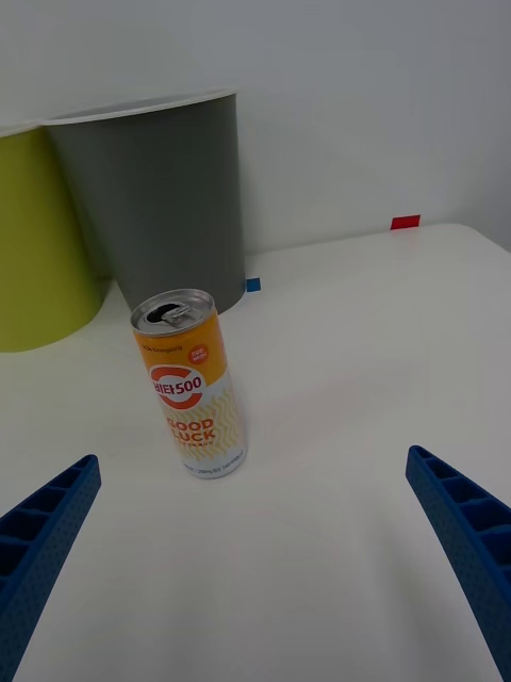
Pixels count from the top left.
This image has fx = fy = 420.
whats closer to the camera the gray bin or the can The can sits closer.
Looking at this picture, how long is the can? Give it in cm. Best guess, 13.8 centimetres.
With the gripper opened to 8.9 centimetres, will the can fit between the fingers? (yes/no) yes
